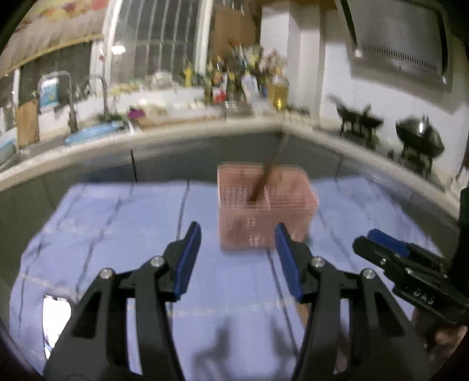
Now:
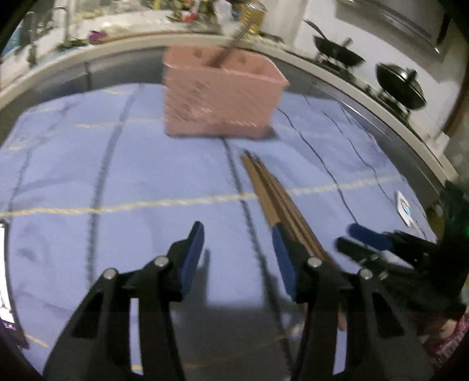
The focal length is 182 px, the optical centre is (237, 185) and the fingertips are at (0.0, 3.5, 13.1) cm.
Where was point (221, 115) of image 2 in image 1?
[265, 238]
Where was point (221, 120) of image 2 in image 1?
[265, 240]
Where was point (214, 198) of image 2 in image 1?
[259, 305]
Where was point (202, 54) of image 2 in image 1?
[245, 178]
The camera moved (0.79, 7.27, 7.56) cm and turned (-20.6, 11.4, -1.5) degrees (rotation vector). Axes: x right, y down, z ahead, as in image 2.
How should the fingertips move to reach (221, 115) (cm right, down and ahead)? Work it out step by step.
Match in image 1: (265, 238)
Lens distortion: too large to triangulate
Depth by eye ≈ 23.2 cm
Right of the camera ≈ -2.2 cm
Down from the camera ≈ -9.5 cm
Offset = (right, down, depth) - fingertips = (-2.2, -9.5, 23.2) - (0.0, 3.5, 13.1) = (-2.2, -13.0, 10.1) cm
Between the fingers? no
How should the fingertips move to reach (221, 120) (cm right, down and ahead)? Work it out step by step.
Match in image 1: (265, 240)
Lens distortion: too large to triangulate
Depth by eye ≈ 23.8 cm
Right of the camera ≈ -2.2 cm
Down from the camera ≈ -9.0 cm
Offset = (right, down, depth) - fingertips = (-2.2, -9.0, 23.8) - (0.0, 3.5, 13.1) = (-2.2, -12.5, 10.7) cm
Between the fingers? no
